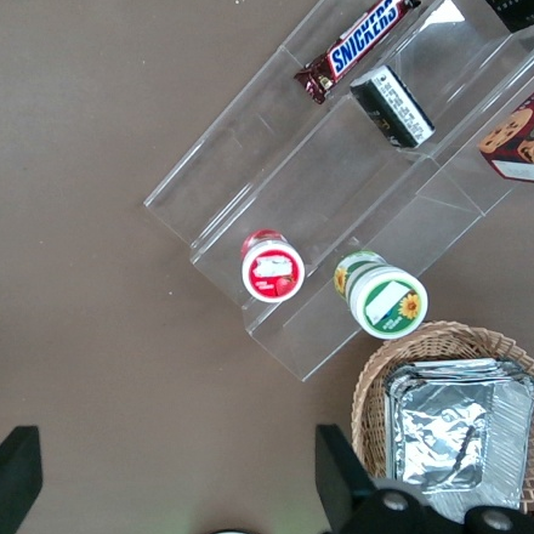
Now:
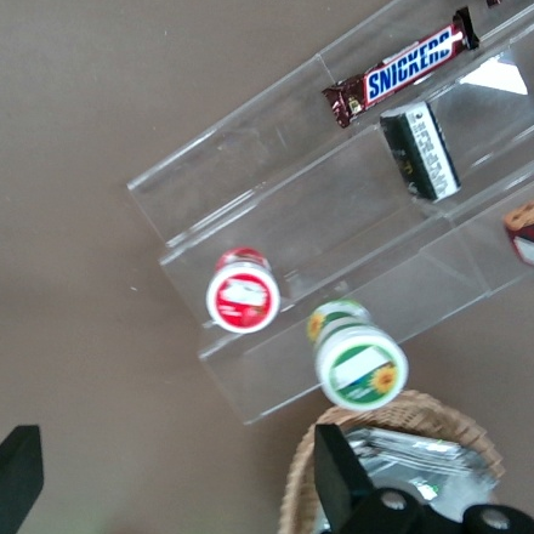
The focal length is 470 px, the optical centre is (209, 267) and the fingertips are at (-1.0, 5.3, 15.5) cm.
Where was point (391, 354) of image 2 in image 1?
[410, 284]
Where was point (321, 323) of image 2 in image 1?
[344, 276]
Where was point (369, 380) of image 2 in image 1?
[398, 310]
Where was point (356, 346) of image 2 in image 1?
[379, 284]
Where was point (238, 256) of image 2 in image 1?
[258, 238]
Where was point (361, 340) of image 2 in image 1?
[382, 278]
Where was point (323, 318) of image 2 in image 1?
[345, 271]
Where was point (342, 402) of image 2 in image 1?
[381, 333]
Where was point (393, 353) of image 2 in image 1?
[412, 283]
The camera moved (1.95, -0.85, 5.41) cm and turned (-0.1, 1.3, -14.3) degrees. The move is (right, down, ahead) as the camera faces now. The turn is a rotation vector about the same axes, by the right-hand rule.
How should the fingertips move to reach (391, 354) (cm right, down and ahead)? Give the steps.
In image 1: (410, 284)
Lens distortion: small
With the camera's turn undone = (410, 284) rotated by (0.1, -1.3, 14.3) degrees = (387, 330)
Parallax in y = 330 − 354 = -24 px
Pixels from centre = 330 − 267 = 63 px
Depth = (focal length × move down − pixels from centre × move ahead) ÷ parallax = (470 × (-0.85) − 63 × 5.41) ÷ (-24) = (-399.5 − 340.83) ÷ (-24) = -740.33 ÷ (-24) = 30.8 cm
Right of the camera = (x − centre x) × depth ÷ focal length = (391 − 209) × 30.8 ÷ 470 = 11.9 cm
Down from the camera = (y − centre y) × depth ÷ focal length = (354 − 267) × 30.8 ÷ 470 = 5.7 cm
Offset = (right, down, depth) − fingertips = (11.9, 5.7, 30.8) − (-1.0, 5.3, 15.5) = (12.9, 0.4, 15.3) cm
Between the fingers? no
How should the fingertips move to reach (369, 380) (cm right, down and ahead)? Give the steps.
In image 1: (398, 310)
Lens distortion: small
With the camera's turn undone = (398, 310) rotated by (0.1, -1.3, 14.3) degrees = (370, 352)
Parallax in y = 352 − 380 = -28 px
Pixels from centre = 352 − 267 = 85 px
Depth = (focal length × move down − pixels from centre × move ahead) ÷ parallax = (470 × (-0.85) − 85 × 5.41) ÷ (-28) = (-399.5 − 459.85) ÷ (-28) = -859.35 ÷ (-28) = 30.7 cm
Right of the camera = (x − centre x) × depth ÷ focal length = (369 − 209) × 30.7 ÷ 470 = 10.5 cm
Down from the camera = (y − centre y) × depth ÷ focal length = (380 − 267) × 30.7 ÷ 470 = 7.4 cm
Offset = (right, down, depth) − fingertips = (10.5, 7.4, 30.7) − (-1.0, 5.3, 15.5) = (11.5, 2.1, 15.2) cm
Between the fingers? no
